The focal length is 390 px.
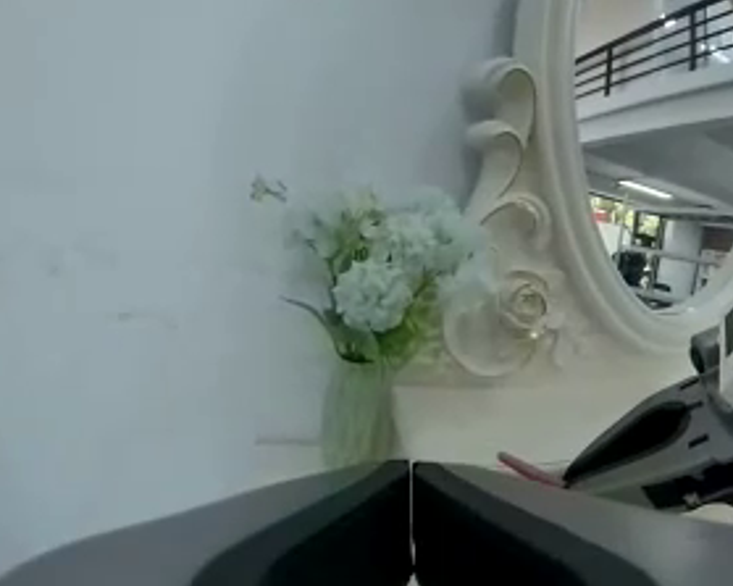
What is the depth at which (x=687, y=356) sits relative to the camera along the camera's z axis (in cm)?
44.4

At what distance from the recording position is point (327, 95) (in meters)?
0.363

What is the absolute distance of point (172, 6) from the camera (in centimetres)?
32.2

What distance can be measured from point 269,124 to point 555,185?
284 millimetres

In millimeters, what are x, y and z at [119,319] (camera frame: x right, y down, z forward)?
(-253, 28, 380)

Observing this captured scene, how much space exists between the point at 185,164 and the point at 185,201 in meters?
0.035

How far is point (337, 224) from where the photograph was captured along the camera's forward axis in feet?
0.846

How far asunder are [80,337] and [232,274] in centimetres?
18.2

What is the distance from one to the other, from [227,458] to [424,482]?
397 mm

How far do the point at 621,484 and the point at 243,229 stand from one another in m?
0.367

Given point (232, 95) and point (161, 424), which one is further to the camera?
point (161, 424)

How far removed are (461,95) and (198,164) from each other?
273 millimetres

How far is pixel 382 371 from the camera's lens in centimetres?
34.9

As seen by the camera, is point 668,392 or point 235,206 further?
point 235,206

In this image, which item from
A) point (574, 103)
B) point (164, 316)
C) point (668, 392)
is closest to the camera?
point (668, 392)

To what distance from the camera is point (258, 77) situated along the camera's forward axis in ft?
1.150

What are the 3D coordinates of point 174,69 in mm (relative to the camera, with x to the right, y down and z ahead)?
(-189, -212, 337)

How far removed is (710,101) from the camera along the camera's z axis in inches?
99.09

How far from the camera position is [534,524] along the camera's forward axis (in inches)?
2.78

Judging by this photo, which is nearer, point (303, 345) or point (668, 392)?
point (668, 392)

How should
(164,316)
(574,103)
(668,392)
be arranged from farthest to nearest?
(164,316), (574,103), (668,392)

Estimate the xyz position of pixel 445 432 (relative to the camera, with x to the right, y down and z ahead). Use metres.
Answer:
(0.063, 0.116, 0.315)

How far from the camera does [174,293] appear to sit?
38.3cm
